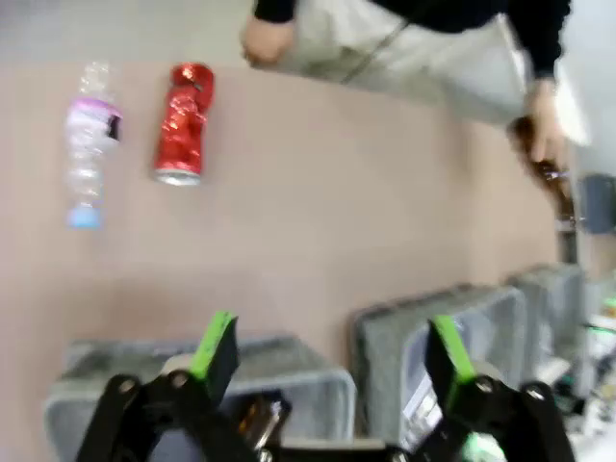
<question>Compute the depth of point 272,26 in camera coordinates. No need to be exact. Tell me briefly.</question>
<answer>492 millimeters or so.</answer>
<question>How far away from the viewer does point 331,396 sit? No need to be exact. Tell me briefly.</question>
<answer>340 millimeters from the camera.</answer>
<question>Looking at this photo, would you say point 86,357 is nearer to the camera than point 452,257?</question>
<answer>yes</answer>
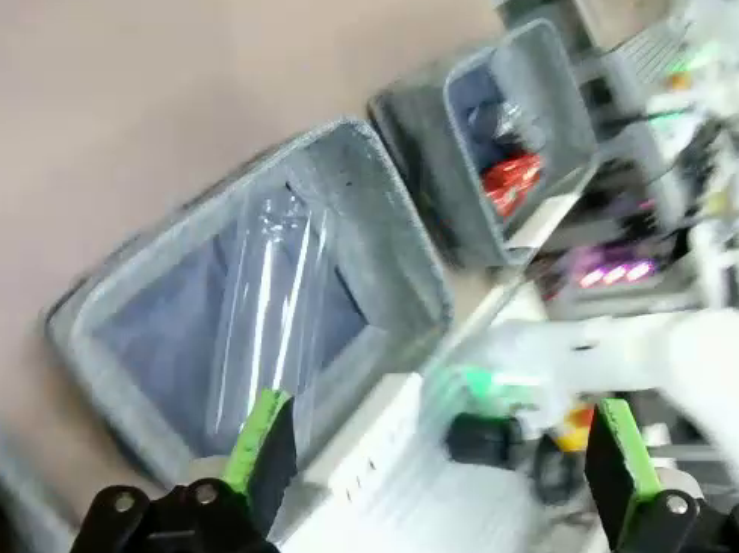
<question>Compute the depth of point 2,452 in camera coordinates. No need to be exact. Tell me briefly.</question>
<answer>304 millimeters or so.</answer>
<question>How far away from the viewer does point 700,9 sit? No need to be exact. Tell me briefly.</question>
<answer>1933 millimeters from the camera.</answer>
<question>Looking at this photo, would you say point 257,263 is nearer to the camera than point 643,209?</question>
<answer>yes</answer>
